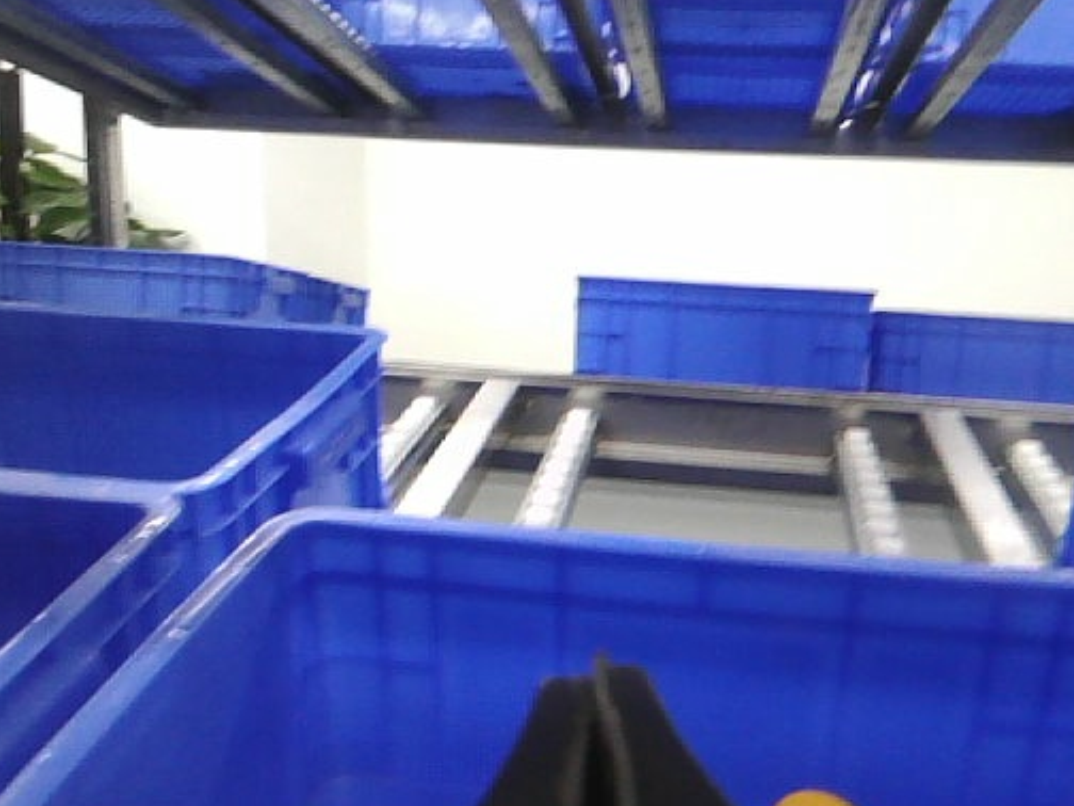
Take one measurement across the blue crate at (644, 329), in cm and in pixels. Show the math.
Actual size ≈ 40.0 cm
Edge pixels: (578, 325), (868, 342)
Apparent size = √((868 − 578)² + (342 − 325)²) = 290 px
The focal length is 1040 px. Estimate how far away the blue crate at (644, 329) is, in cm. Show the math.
Depth = focal length × actual size / apparent size = 1040 × 40.0 / 290 = 143.4 cm
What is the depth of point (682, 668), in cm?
51.0
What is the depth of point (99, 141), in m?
2.256
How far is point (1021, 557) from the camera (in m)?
0.800
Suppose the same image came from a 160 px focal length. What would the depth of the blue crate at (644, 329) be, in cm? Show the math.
Depth = focal length × actual size / apparent size = 160 × 40.0 / 290 = 22.1 cm
